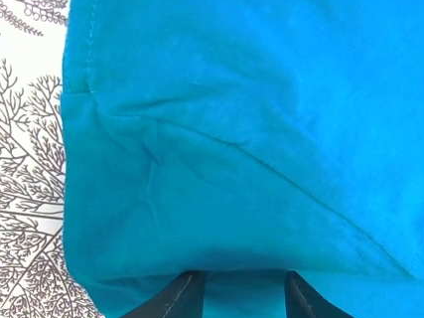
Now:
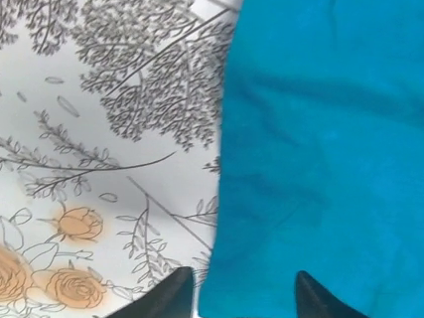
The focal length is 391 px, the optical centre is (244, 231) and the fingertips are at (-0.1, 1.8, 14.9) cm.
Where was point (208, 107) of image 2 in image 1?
[87, 295]
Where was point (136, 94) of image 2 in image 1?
[24, 301]
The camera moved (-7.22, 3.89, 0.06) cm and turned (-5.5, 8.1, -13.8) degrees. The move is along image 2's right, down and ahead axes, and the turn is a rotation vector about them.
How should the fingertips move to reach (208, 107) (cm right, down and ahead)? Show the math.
In image 1: (87, 295)
Lens distortion: small
Corrected for the turn = (87, 295) rotated by (5.5, -8.1, 13.8) degrees = (13, 212)
Parallax in x = 13 − 208 = -195 px
Pixels from centre = 13 − 244 = -231 px
Depth = (focal length × move right − pixels from centre × move ahead) / parallax = (391 × (-7.22) − (-231) × 0.06) / (-195) = (-2823.02 − (-13.86)) / (-195) = -2809.16 / (-195) = 14.4 cm
Right of the camera = (x − centre x) × depth / focal length = (208 − 244) × 14.4 / 391 = -1.3 cm
Down from the camera = (y − centre y) × depth / focal length = (107 − 231) × 14.4 / 391 = -4.6 cm
From the fingertips = (right, down, depth) − fingertips = (-1.3, -4.6, 14.4) − (-0.1, 1.8, 14.9) = (-1.2, -6.4, -0.5) cm
Would the fingertips close on that exact spot? no
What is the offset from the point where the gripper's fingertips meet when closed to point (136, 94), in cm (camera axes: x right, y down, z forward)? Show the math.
In image 1: (24, 301)
Lens distortion: small
Corrected for the turn = (24, 301) rotated by (5.5, -8.1, 13.8) degrees = (-61, 202)
Parallax in x = -61 − 136 = -197 px
Pixels from centre = -61 − 244 = -305 px
Depth = (focal length × move right − pixels from centre × move ahead) / parallax = (391 × (-7.22) − (-305) × 0.06) / (-197) = (-2823.02 − (-18.3)) / (-197) = -2804.72 / (-197) = 14.2 cm
Right of the camera = (x − centre x) × depth / focal length = (136 − 244) × 14.2 / 391 = -3.9 cm
Down from the camera = (y − centre y) × depth / focal length = (94 − 231) × 14.2 / 391 = -5.0 cm
From the fingertips = (right, down, depth) − fingertips = (-3.9, -5.0, 14.2) − (-0.1, 1.8, 14.9) = (-3.8, -6.8, -0.7) cm
Would the fingertips close on that exact spot? no
